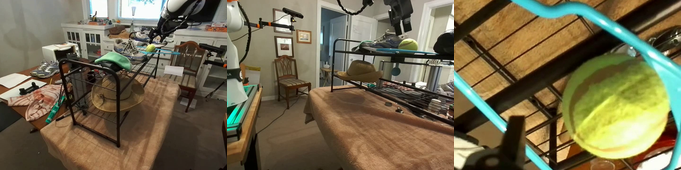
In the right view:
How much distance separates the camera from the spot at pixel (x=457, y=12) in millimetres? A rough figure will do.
542
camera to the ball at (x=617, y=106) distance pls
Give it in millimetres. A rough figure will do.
188
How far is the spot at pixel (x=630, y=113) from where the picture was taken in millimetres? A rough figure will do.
188
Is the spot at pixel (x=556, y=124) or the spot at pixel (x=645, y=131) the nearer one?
spot at pixel (x=645, y=131)
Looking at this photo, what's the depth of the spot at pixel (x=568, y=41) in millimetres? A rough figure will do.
587
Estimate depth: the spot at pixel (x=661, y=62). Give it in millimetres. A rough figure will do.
215
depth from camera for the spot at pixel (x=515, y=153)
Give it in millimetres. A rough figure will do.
125
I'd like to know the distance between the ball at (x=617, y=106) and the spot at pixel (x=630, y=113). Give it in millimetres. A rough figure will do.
8
